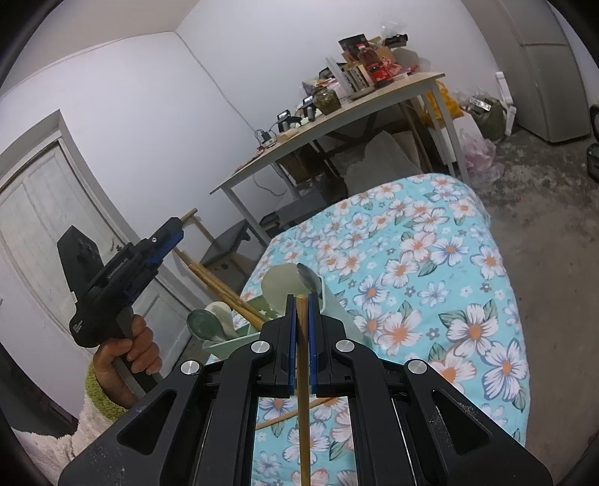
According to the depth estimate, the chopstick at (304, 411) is 0.097 m from the camera.
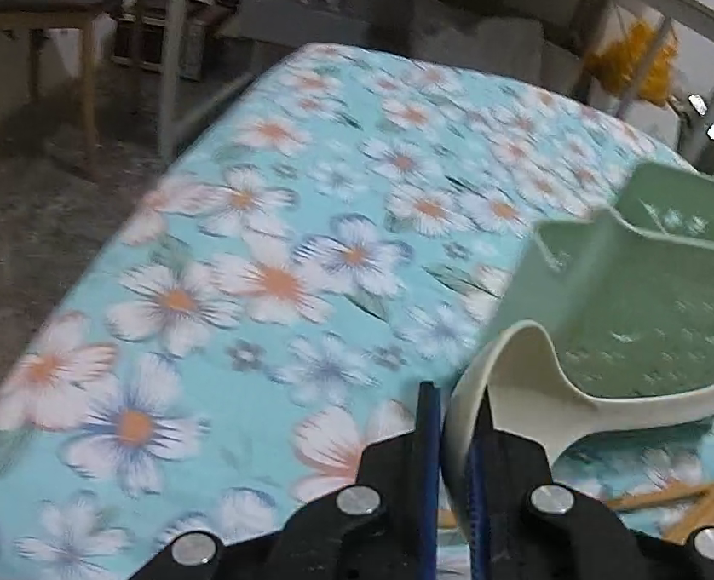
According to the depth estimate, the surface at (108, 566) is 0.169 m from the camera.
